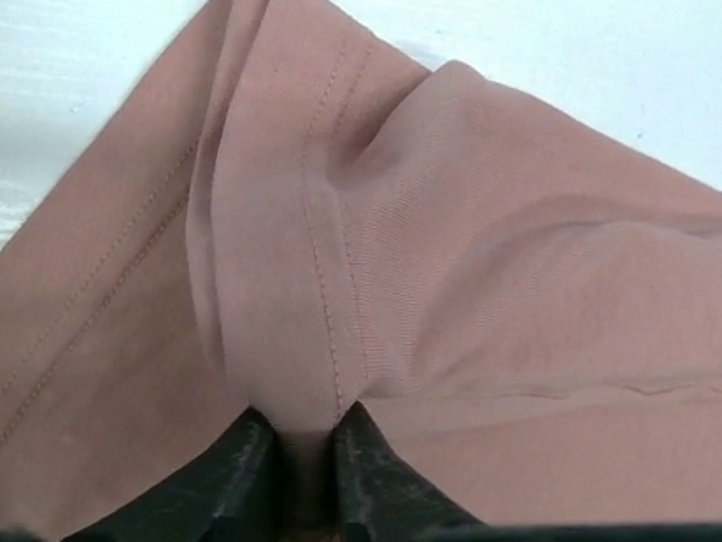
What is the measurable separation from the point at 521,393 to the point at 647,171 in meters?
0.07

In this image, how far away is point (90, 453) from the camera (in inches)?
6.28

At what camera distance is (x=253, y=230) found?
15.1 centimetres

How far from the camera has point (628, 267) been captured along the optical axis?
19.2 centimetres

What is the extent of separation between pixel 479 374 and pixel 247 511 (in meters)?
0.10

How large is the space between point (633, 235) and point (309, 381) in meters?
0.11

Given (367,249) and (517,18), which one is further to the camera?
(517,18)

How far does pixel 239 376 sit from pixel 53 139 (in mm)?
75

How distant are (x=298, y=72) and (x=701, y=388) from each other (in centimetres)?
15.6

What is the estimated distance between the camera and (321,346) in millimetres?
142

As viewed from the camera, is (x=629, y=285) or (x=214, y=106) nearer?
(x=214, y=106)

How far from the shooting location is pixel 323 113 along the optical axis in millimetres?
169

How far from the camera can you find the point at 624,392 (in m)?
0.21

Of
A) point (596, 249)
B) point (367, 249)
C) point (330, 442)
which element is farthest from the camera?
point (596, 249)

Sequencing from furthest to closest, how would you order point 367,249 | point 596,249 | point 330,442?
1. point 596,249
2. point 367,249
3. point 330,442

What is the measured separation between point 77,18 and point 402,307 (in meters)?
0.10

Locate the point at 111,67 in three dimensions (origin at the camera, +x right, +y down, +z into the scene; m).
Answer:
(-0.059, -0.048, 0.165)

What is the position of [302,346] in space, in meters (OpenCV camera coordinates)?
(-0.012, 0.016, 0.141)

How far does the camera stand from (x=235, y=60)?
165mm

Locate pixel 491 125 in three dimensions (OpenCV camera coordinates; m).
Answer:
(0.033, -0.037, 0.181)

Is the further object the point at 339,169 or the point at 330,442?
the point at 339,169

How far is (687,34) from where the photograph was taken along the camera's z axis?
0.22 m

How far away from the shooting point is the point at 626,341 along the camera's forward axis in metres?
0.20
